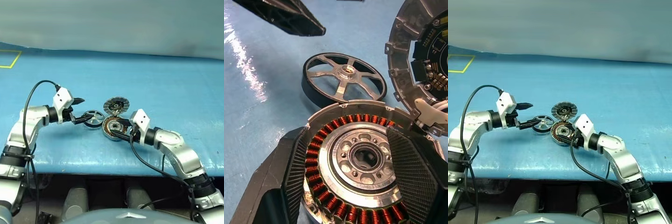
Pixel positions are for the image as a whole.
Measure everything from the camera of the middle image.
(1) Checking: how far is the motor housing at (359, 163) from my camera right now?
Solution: 12.0 cm.
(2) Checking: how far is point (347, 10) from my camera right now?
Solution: 38.0 cm.
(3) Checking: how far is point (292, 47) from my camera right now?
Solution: 28.0 cm.
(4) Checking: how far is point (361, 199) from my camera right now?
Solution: 10.2 cm.
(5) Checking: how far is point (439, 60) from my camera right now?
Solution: 11.1 cm.
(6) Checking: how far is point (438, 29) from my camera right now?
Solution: 10.4 cm.
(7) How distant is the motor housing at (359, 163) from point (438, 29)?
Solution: 9.1 cm.
